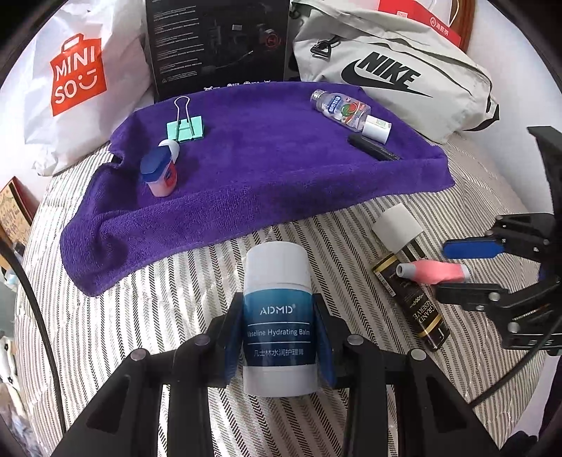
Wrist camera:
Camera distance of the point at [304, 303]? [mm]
Around 95 mm.

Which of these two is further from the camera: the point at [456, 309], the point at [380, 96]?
The point at [380, 96].

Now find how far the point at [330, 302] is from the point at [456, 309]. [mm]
Around 112 mm.

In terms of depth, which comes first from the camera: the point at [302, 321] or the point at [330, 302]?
The point at [302, 321].

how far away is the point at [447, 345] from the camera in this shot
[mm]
Around 108 mm.

